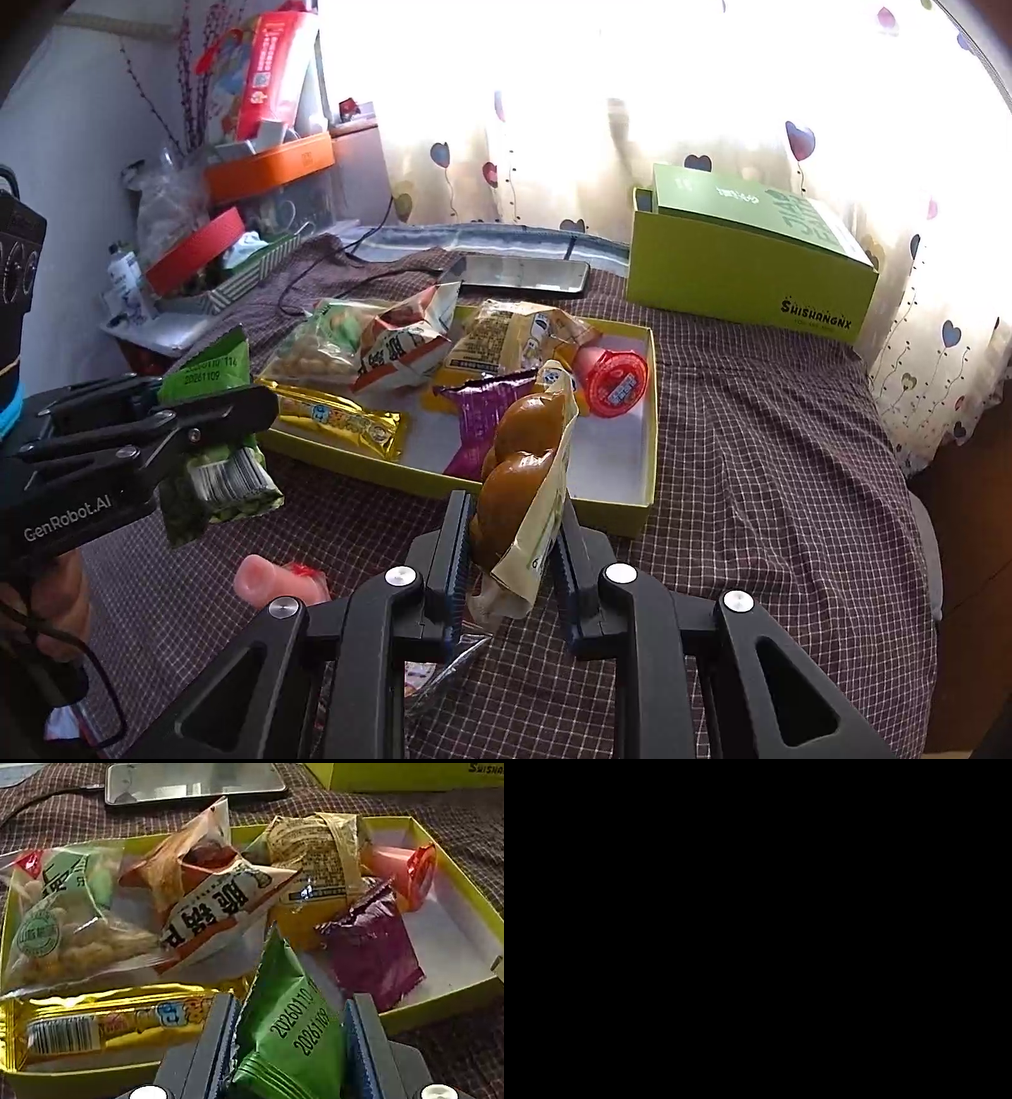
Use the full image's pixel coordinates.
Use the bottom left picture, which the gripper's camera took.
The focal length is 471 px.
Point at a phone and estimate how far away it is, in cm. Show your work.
Location: (195, 779)
Edge pixels: (104, 786), (279, 775)
Size in pixels = sqrt((279 - 104)^2 + (786 - 775)^2) = 175 px
True size ≈ 15.8 cm
Distance from the camera = focal length * true size / size in pixels = 471 * 15.8 / 175 = 42.5 cm
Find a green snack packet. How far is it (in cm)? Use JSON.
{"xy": [302, 1087], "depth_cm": 8.3}
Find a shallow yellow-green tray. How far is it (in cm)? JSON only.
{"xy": [474, 903], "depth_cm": 29.0}
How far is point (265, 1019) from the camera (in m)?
0.094
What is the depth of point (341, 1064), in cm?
9.6
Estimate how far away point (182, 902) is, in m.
0.225
